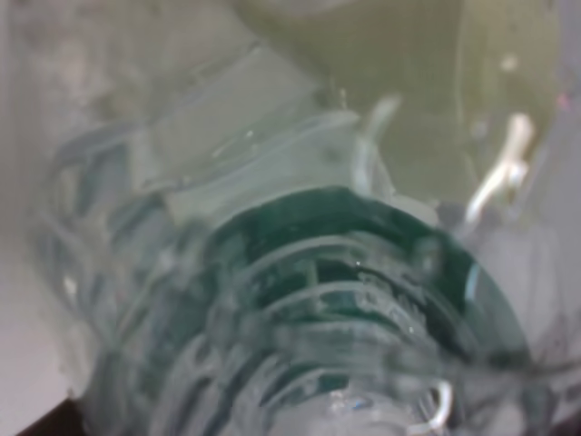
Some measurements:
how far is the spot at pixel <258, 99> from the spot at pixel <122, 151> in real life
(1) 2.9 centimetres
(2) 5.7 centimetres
2

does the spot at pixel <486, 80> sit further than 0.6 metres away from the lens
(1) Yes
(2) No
2

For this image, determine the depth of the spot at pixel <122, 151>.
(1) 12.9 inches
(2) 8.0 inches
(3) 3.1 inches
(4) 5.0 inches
2

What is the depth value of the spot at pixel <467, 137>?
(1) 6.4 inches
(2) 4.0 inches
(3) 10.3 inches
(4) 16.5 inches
3

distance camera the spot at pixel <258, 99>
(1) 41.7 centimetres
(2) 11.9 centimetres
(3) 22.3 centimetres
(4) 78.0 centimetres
3

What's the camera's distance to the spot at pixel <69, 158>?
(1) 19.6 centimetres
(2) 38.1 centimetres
1

